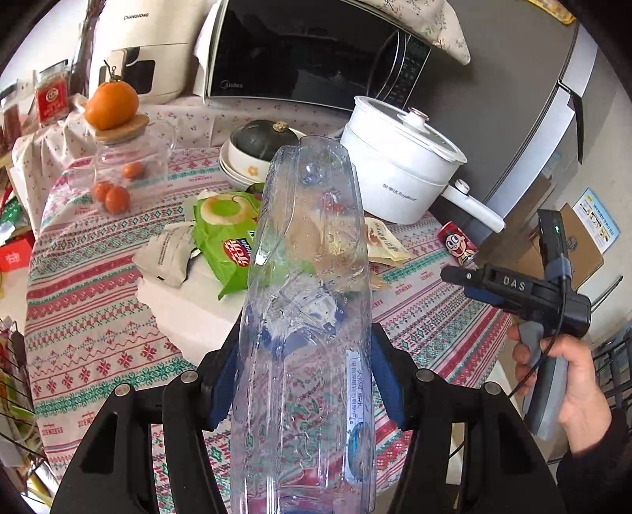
Work out how much farther the spot at x=154, y=356 lies from the camera than the spot at x=318, y=375 does. Use a full sentence.
=> How much farther the spot at x=154, y=356 is than the spot at x=318, y=375 from the camera: 10.4 centimeters.
Which of these two is further from the camera: the spot at x=244, y=254, the spot at x=321, y=379? Use a full sentence.
=> Seen from the camera, of the spot at x=244, y=254 and the spot at x=321, y=379 the further one is the spot at x=244, y=254.
Which is nearer to the camera, would you say: the spot at x=315, y=339 or the spot at x=225, y=88? Use a full sentence.
=> In the depth comparison of the spot at x=315, y=339 and the spot at x=225, y=88, the closer one is the spot at x=315, y=339.
So how far away from us is the spot at x=296, y=341 in this picture? Use a full sentence.
=> The distance between the lens and the spot at x=296, y=341 is 9.3 centimeters.
Work out how far the spot at x=244, y=254 is from the spot at x=315, y=339. Use a full sentence.
=> As the crow flies, the spot at x=244, y=254 to the spot at x=315, y=339 is 15.8 centimeters.
